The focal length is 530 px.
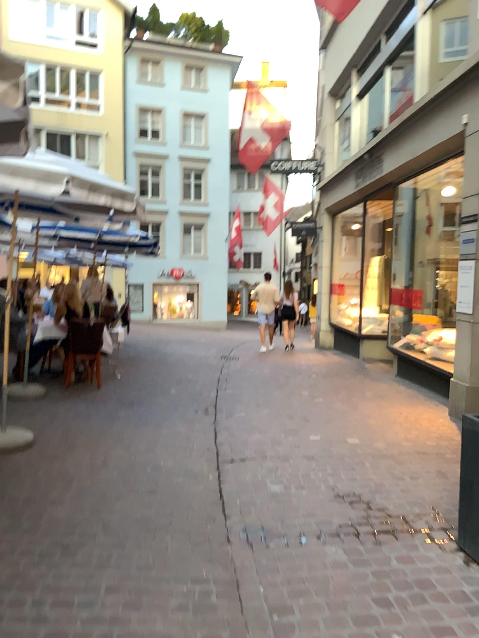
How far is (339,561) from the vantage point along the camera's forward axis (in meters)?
2.66

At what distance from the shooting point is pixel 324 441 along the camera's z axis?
15.1 ft

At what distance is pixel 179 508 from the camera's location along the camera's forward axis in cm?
325

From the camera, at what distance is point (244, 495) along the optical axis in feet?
11.4

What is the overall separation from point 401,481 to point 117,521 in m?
1.93

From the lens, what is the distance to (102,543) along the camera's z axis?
2760 millimetres

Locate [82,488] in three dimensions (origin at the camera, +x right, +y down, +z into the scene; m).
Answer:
(-1.01, 1.14, 3.45)

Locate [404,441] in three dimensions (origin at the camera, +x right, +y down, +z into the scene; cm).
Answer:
(142, 111, 457)

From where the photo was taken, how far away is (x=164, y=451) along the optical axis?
4312mm

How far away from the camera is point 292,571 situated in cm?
257

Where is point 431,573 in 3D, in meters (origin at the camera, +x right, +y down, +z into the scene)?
(0.92, 1.25, 2.55)

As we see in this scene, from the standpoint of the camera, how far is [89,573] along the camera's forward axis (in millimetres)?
2473

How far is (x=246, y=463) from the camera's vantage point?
13.4ft

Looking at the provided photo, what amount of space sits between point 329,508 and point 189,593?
3.92 ft
